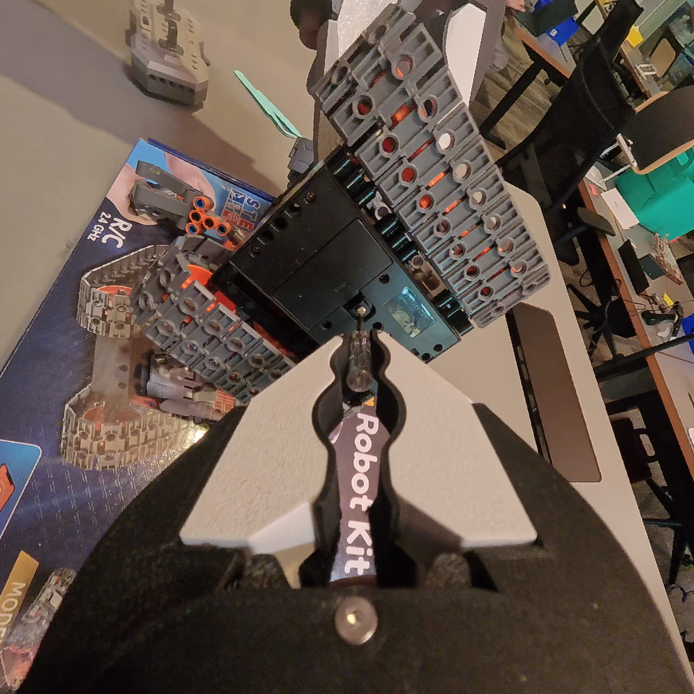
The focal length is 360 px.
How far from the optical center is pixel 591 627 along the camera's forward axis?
4.8 centimetres

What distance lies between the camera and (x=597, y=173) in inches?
75.36

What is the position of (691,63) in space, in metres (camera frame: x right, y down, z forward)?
(4.034, -3.278, 4.292)

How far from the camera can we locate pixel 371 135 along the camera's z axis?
0.432ft

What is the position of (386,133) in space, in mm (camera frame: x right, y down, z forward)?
(14, -72, 128)

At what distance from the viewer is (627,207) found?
1833 mm

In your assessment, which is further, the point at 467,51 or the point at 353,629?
the point at 467,51

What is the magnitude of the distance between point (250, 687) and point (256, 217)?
11.56 inches

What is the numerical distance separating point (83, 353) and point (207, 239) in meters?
0.096

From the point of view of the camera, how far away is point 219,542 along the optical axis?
0.062 metres

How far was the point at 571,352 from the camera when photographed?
0.539 m

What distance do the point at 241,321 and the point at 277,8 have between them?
60.9cm

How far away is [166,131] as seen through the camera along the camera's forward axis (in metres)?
0.363

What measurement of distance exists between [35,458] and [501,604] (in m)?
0.206

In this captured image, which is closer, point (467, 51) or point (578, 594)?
point (578, 594)

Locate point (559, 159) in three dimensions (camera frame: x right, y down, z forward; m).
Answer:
(0.889, -0.774, 1.527)

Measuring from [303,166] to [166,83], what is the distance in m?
0.194

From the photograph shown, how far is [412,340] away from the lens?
0.174 metres

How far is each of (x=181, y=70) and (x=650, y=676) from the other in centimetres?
47.4

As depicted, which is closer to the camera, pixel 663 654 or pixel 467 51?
pixel 663 654

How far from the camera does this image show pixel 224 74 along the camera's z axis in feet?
1.428
